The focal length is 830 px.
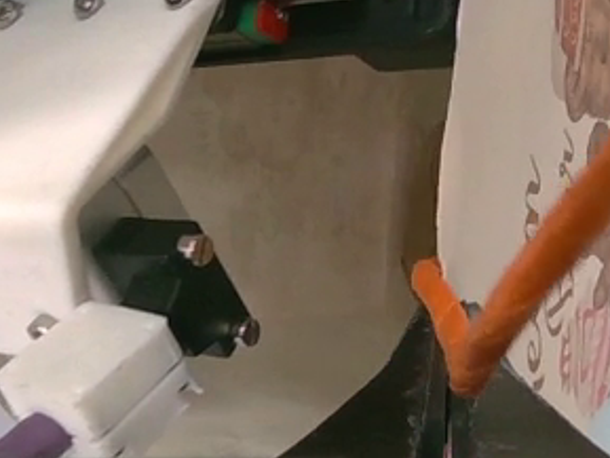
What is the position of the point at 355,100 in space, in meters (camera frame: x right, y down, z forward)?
(0.016, -0.039, 0.251)

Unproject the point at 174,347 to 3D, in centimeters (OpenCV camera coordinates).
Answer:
(-2.1, 2.0, 14.6)

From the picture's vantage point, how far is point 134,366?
14.0 cm

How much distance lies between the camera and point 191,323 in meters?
0.149

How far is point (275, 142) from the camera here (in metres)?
0.232

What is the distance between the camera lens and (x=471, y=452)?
8.1 centimetres

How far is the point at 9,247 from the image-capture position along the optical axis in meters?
0.148

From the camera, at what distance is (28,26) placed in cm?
16.5

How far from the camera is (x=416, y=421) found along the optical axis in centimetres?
9.1

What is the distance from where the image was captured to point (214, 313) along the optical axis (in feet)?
0.498

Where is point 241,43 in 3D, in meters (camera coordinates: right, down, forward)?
(-0.011, -0.034, 0.154)

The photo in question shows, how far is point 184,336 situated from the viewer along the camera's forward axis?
148mm
